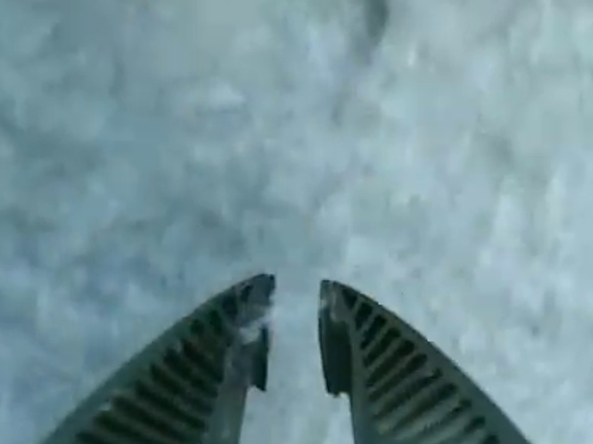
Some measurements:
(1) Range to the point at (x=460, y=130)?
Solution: From the viewpoint of this photo, the point at (x=460, y=130) is 5.6 inches away.
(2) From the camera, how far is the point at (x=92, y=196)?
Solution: Along the camera's viewing axis, the point at (x=92, y=196) is 5.3 inches out.
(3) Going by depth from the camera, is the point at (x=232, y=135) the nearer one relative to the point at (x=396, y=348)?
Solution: No.
